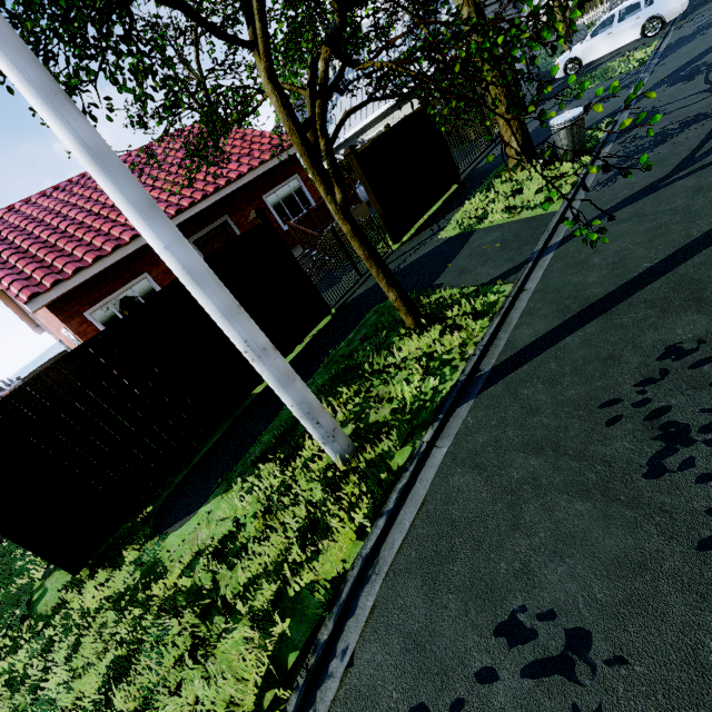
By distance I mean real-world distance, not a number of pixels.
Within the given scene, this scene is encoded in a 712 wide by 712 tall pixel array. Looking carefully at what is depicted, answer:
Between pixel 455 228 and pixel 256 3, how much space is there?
232 inches

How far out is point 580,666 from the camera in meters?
1.92

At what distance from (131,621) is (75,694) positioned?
66 cm

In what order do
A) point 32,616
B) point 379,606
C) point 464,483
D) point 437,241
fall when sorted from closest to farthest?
point 379,606
point 464,483
point 32,616
point 437,241

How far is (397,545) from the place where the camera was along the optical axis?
3062 millimetres

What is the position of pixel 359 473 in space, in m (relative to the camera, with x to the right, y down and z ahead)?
(0.04, 1.24, 3.77)

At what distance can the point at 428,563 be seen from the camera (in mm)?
2791

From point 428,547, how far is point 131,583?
404cm

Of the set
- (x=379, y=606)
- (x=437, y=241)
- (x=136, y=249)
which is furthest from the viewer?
(x=136, y=249)

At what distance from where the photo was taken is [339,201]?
14.7ft

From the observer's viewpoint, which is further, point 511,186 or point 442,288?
point 511,186

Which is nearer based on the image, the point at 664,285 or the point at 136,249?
the point at 664,285

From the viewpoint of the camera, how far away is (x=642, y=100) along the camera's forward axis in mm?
8734

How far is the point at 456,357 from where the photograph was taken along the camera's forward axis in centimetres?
455

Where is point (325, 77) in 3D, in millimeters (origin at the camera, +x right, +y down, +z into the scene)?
(-259, -2359, 3014)

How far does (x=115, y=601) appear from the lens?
4395 millimetres

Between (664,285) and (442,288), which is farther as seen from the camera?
(442,288)

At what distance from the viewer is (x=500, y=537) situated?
2.65 meters

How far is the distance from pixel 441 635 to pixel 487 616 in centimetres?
34

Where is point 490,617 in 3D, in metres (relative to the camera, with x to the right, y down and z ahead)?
(0.87, 1.69, 2.30)

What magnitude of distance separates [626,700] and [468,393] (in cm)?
262

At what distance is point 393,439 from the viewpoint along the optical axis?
3.87m

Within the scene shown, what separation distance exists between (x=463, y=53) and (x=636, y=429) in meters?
2.98
